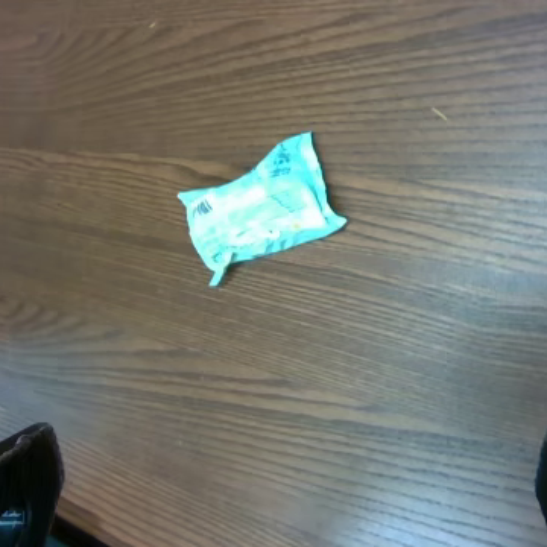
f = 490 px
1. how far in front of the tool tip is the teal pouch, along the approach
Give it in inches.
approximately 10.7 inches
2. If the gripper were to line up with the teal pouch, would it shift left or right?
left
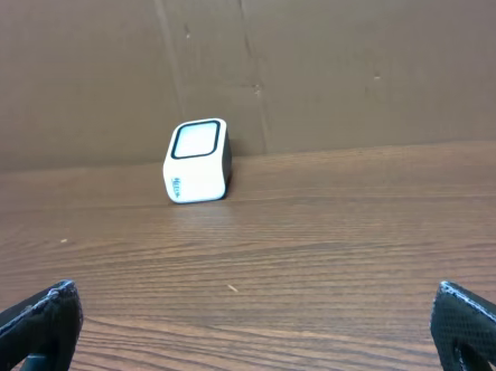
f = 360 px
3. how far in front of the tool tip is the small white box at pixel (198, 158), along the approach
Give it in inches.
approximately 16.4 inches
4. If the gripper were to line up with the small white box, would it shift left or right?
left
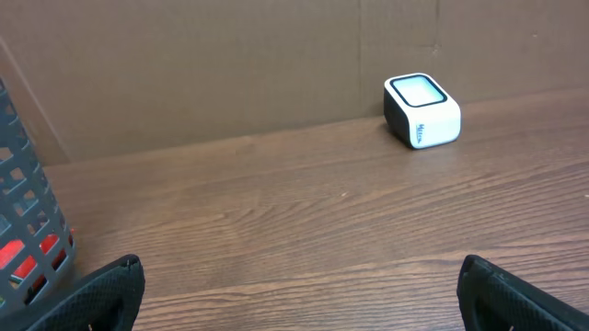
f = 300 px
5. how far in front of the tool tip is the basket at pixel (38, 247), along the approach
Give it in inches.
approximately 5.2 inches
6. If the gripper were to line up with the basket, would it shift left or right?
left
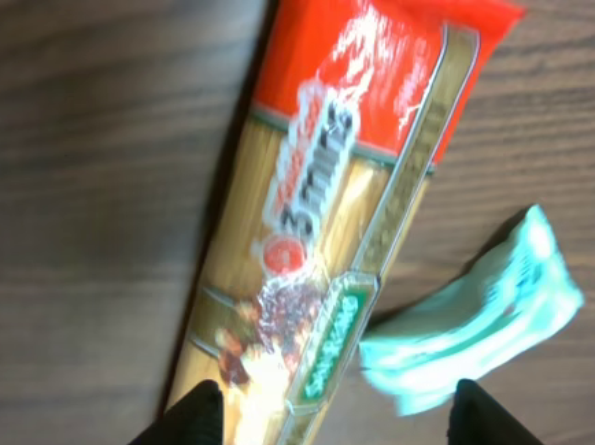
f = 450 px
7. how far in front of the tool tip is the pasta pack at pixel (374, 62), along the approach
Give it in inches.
approximately 3.5 inches
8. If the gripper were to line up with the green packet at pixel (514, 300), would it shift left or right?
right
